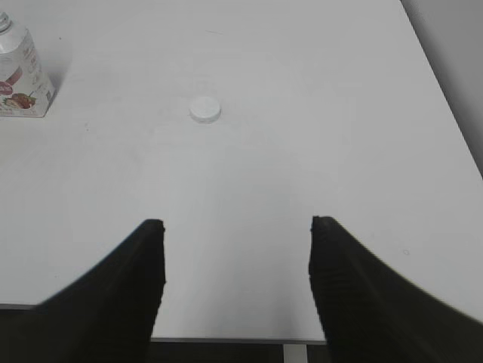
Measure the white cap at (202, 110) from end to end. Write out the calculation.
Actual size ≈ 3.9 cm
Edges: (190, 110), (220, 110)
Size in pixels = 220 - 190 = 30 px
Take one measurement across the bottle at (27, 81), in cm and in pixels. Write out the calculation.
Actual size ≈ 10.5 cm
Edges: (27, 29), (27, 116)
Size in pixels = 116 - 29 = 87 px
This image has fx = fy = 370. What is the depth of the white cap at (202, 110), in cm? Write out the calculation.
Depth = focal length · actual size / size in pixels = 370 · 3.9 / 30 = 48.1 cm
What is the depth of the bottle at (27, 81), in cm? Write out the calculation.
Depth = focal length · actual size / size in pixels = 370 · 10.5 / 87 = 44.7 cm
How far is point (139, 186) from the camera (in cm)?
40.5
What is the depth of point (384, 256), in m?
0.377
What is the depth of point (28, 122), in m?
0.446
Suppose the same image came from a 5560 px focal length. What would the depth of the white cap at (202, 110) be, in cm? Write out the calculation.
Depth = focal length · actual size / size in pixels = 5560 · 3.9 / 30 = 722.8 cm
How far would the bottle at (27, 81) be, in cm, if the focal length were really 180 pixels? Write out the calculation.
Depth = focal length · actual size / size in pixels = 180 · 10.5 / 87 = 21.7 cm
